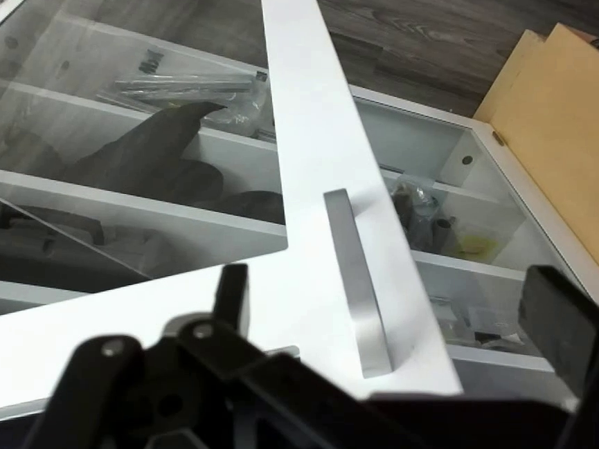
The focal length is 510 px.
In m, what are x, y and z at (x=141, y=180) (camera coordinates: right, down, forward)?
(-0.278, -0.078, 0.891)

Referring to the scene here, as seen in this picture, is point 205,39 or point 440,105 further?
point 440,105

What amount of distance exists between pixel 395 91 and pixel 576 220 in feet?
2.036

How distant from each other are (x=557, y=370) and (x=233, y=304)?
0.297 ft

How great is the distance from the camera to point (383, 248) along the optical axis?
0.874 ft

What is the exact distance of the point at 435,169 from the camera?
1.501 metres

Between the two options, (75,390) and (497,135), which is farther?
(497,135)

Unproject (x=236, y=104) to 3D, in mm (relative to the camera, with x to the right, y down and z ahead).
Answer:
(-141, -269, 1135)

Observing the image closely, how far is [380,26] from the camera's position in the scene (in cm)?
135.3

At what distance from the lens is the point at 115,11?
4.041ft

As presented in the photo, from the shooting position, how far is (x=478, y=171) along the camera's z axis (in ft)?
4.386

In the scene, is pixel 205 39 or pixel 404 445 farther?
pixel 205 39

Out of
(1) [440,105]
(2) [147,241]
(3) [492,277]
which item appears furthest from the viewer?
(1) [440,105]

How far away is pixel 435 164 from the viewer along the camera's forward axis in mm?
1487

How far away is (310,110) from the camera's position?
0.393 m

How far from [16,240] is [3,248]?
0.063 ft

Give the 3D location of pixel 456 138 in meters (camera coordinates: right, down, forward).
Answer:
(0.437, -0.241, 1.425)

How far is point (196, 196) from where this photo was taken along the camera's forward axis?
0.954 metres

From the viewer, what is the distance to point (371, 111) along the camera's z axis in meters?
1.331

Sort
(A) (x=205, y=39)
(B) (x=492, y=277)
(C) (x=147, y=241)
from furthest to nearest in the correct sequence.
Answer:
1. (A) (x=205, y=39)
2. (B) (x=492, y=277)
3. (C) (x=147, y=241)

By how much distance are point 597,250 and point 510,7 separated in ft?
2.287

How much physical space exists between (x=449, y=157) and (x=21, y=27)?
1104 millimetres
